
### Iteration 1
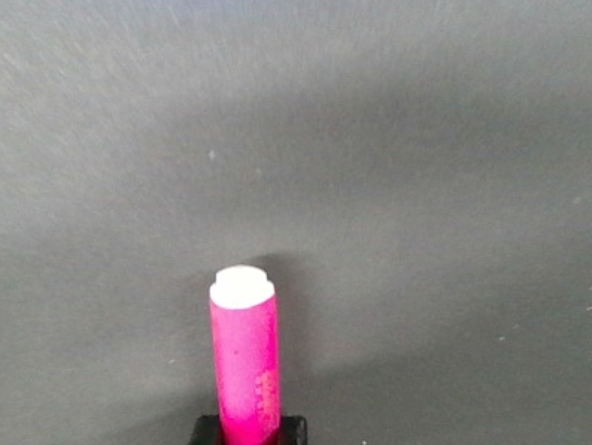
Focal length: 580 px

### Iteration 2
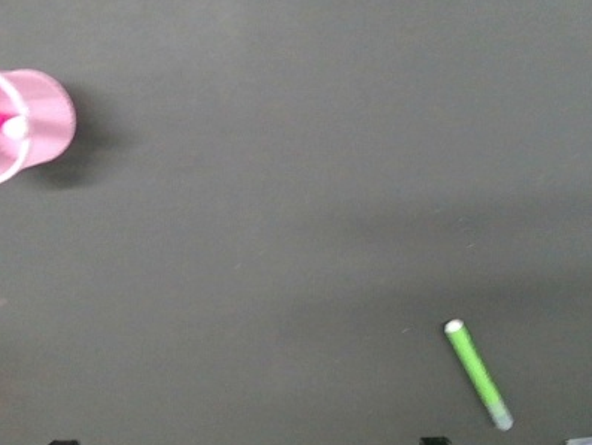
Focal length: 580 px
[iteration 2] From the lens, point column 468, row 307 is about 0.56 m away.
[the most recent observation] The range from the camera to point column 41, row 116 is 0.45 m.
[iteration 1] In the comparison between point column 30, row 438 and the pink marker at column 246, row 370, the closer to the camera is the pink marker at column 246, row 370.
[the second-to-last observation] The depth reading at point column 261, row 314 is 0.13 m.
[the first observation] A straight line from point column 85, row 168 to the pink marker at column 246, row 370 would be 0.06 m long.
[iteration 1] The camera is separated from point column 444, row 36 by 0.14 m.
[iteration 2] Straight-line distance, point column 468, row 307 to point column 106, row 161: 0.37 m.
